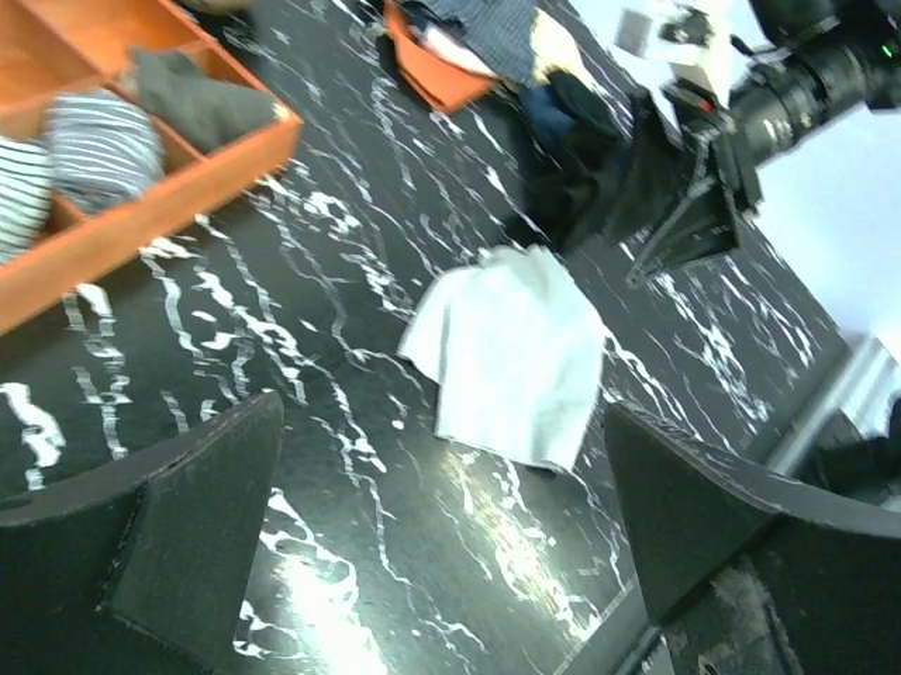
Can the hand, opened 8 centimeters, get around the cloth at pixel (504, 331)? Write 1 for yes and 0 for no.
0
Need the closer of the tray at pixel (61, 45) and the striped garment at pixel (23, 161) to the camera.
Going with the striped garment.
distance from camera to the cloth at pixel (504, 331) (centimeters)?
46.9 centimeters, roughly.
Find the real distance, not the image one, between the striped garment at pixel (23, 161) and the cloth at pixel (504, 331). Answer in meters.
Looks like 0.339 meters.
